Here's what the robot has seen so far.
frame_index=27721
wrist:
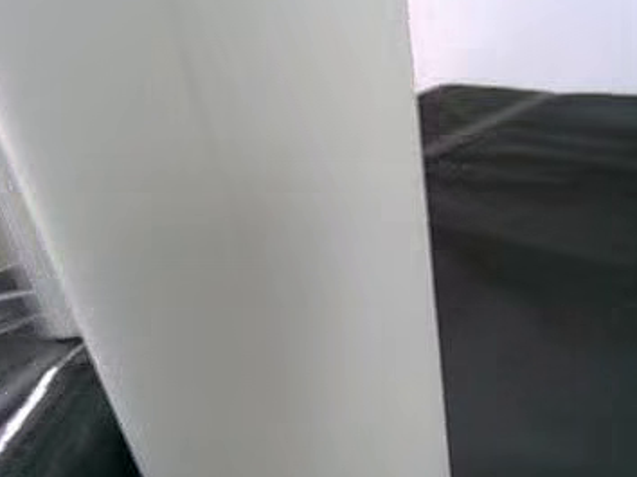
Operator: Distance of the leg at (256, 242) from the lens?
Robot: About 2.3 in.
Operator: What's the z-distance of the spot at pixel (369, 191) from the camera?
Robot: About 2.5 in.
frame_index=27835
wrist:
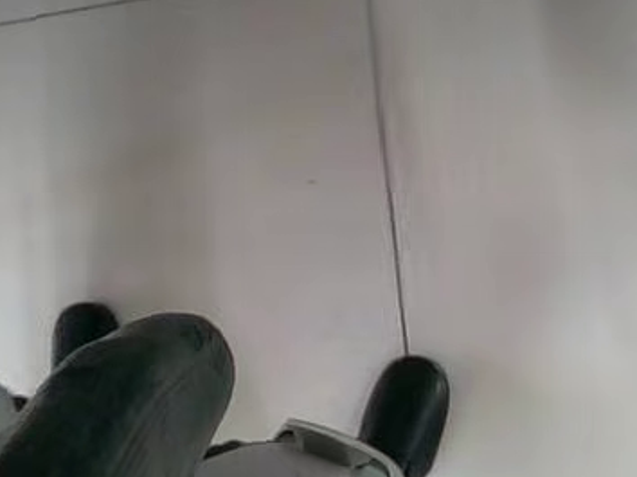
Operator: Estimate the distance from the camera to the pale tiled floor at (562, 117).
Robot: About 23.9 in.
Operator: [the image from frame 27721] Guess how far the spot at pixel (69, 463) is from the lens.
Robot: About 2.5 in.
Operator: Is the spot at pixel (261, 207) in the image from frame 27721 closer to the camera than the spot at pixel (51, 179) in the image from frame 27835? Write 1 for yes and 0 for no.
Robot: 1
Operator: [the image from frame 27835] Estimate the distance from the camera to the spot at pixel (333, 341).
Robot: About 24.5 in.
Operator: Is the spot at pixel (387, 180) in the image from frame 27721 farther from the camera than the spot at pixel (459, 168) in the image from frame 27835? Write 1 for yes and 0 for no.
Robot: 0
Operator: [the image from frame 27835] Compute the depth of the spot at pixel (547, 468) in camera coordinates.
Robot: About 22.5 in.
